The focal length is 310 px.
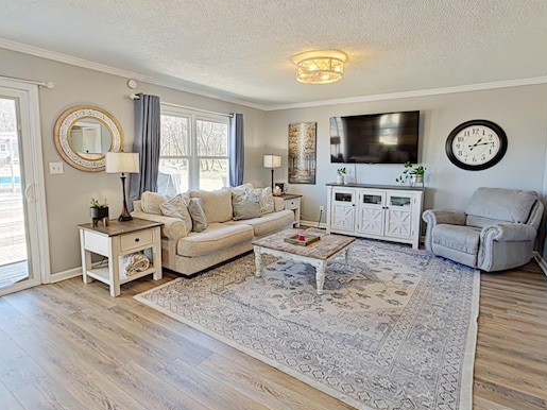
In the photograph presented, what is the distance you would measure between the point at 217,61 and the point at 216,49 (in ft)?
1.19

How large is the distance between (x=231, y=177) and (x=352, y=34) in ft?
11.6

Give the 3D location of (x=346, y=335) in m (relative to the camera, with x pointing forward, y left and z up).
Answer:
(2.44, -0.56, -0.99)

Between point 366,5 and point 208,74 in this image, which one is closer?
point 366,5

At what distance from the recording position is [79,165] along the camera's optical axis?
11.3ft

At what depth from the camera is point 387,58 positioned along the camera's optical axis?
10.5 ft

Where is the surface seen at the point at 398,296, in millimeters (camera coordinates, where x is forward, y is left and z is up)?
(3085, -1214, -883)

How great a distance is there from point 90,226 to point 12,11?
1972 mm

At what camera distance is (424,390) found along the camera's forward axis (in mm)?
1900

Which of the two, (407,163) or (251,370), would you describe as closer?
(251,370)

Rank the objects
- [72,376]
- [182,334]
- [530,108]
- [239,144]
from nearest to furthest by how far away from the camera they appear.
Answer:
[72,376], [182,334], [530,108], [239,144]

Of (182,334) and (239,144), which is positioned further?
(239,144)

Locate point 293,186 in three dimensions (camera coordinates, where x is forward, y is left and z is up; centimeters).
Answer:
(632, -41, 39)

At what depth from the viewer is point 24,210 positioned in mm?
3138

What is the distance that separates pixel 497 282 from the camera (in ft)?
11.4

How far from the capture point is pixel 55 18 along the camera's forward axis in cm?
228

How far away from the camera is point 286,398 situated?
6.01ft

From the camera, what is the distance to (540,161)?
4190mm

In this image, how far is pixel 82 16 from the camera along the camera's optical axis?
7.36ft

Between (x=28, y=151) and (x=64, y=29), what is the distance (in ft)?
4.31

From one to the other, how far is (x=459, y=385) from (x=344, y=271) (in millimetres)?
1828

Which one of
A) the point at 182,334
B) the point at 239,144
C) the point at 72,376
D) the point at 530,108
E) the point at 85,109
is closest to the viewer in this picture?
the point at 72,376

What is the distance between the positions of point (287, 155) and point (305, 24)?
3912 millimetres
